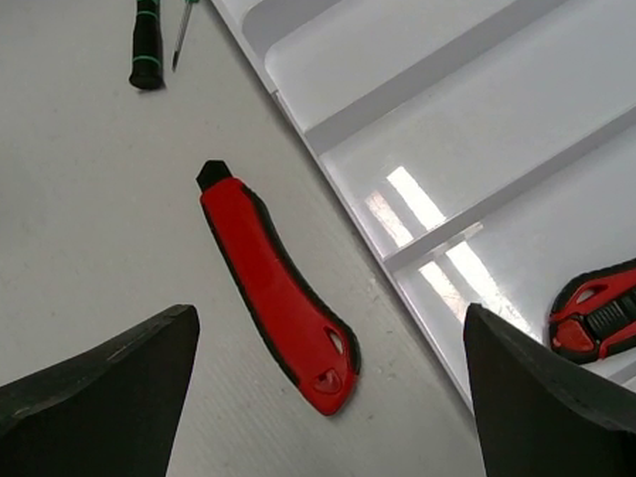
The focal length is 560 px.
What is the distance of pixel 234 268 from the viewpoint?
0.985ft

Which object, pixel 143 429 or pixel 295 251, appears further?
pixel 295 251

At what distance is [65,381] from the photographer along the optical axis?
93 mm

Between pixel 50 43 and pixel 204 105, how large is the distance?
131 millimetres

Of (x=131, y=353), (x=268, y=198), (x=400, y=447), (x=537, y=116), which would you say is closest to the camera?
(x=131, y=353)

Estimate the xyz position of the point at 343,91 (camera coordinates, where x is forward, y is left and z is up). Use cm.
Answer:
(32.6, -1.5, 8.6)

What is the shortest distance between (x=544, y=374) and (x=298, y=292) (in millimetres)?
198

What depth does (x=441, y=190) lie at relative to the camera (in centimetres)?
29.8

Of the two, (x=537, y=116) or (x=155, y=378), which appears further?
(x=537, y=116)

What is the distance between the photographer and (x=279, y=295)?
28.7cm

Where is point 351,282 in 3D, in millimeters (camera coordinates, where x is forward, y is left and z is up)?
(300, -19, -24)

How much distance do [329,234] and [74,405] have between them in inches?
9.04

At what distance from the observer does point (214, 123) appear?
13.61 inches

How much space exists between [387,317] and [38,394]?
21.9 centimetres

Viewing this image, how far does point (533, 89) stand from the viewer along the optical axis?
299 millimetres

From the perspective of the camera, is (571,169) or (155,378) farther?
(571,169)

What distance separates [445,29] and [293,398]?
22.5cm

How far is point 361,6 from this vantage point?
0.34 metres

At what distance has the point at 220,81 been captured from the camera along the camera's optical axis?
353 mm

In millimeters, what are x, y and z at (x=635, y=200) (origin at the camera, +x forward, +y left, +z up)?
(273, -162, 20)

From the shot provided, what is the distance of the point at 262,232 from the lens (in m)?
0.30

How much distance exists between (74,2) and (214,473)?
1.073 feet

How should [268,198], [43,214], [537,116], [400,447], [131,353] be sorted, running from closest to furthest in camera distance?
[131,353] → [400,447] → [537,116] → [268,198] → [43,214]
